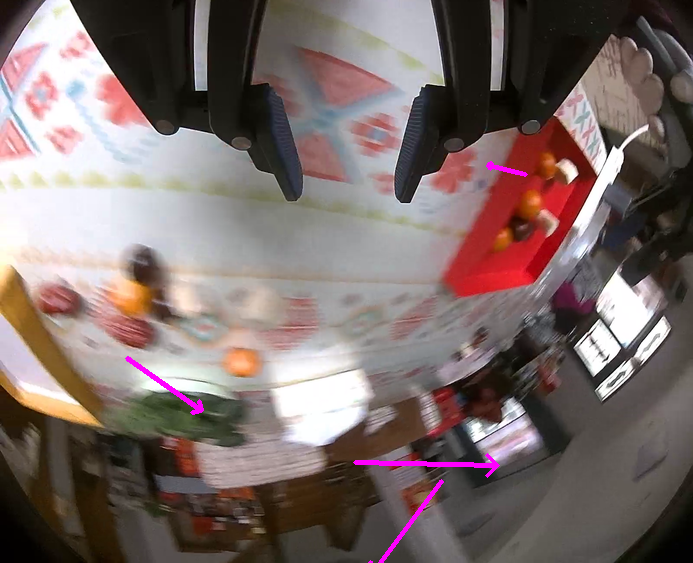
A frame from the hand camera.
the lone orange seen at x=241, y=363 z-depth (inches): 10
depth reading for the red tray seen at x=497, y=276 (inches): 14
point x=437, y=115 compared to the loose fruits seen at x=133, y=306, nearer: point x=437, y=115
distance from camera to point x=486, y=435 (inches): 181
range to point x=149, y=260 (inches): 6
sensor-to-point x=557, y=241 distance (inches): 14
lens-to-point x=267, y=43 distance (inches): 4
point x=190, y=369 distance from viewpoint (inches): 10
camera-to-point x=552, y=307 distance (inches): 38
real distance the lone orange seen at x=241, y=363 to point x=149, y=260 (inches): 6
